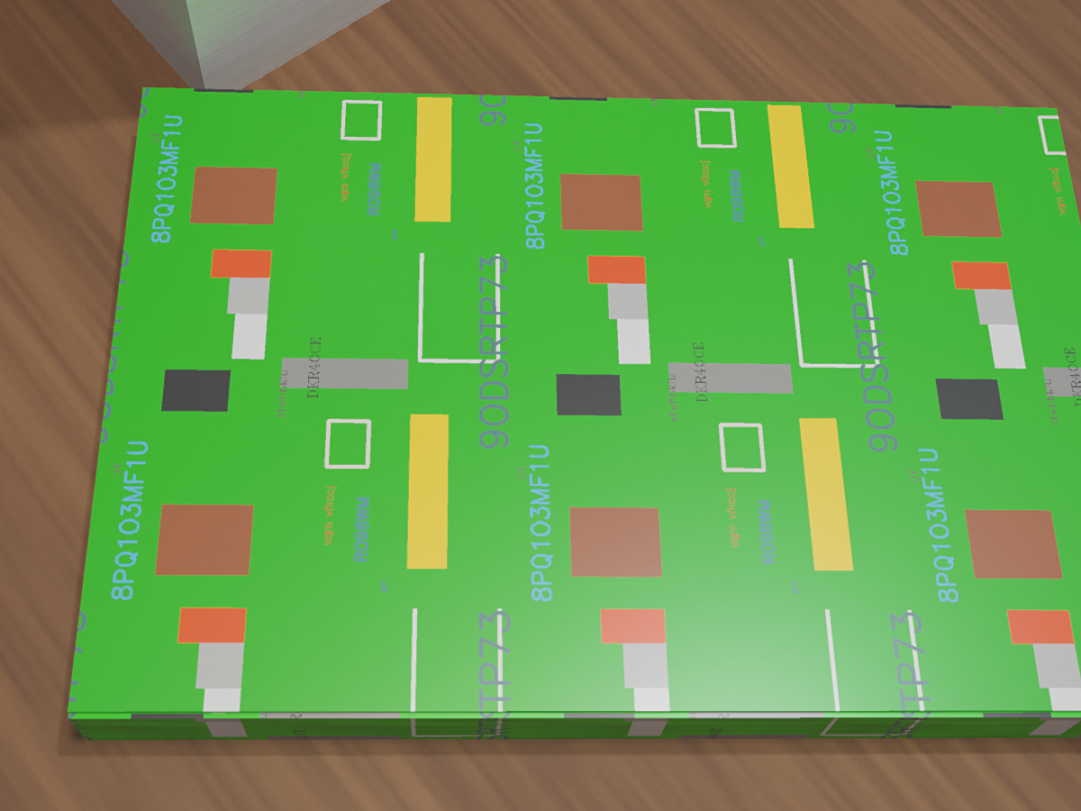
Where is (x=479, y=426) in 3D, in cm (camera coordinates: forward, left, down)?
(31.4, 1.2, 0.4)

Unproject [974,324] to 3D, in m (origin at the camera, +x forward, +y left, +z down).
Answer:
(0.332, -0.093, -0.017)

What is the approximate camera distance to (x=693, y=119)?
1.153 ft

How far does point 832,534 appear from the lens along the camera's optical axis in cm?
30.8

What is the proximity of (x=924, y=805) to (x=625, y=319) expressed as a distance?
0.114m

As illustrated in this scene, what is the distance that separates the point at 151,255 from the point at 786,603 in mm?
150

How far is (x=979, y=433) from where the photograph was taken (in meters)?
0.320

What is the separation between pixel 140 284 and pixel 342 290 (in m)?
0.042

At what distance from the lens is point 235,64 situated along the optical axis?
1.181 feet

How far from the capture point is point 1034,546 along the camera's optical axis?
1.015 feet

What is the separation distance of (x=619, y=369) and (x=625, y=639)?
2.28 inches

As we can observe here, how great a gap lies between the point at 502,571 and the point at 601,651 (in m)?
0.025

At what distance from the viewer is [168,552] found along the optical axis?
0.978 ft

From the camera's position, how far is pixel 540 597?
0.298m

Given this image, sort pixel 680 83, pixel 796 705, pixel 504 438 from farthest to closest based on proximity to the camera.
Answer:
pixel 680 83
pixel 504 438
pixel 796 705

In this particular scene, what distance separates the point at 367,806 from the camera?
0.295m

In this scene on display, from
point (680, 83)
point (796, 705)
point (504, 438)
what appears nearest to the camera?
point (796, 705)

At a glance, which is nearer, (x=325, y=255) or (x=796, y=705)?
(x=796, y=705)

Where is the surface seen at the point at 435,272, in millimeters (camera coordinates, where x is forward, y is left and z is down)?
(329, 22, -28)

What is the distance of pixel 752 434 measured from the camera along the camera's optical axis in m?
0.317

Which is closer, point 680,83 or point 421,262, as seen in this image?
point 421,262

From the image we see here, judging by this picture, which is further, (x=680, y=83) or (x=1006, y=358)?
(x=680, y=83)
